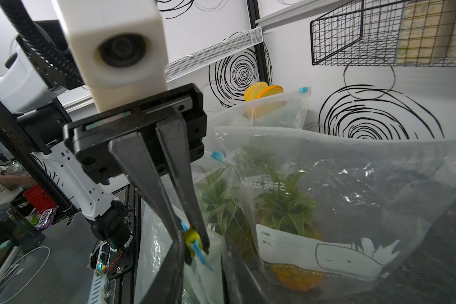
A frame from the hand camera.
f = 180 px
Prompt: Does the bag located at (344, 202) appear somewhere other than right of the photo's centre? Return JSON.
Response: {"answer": "no"}

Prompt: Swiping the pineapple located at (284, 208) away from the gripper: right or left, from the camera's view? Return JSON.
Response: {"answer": "right"}

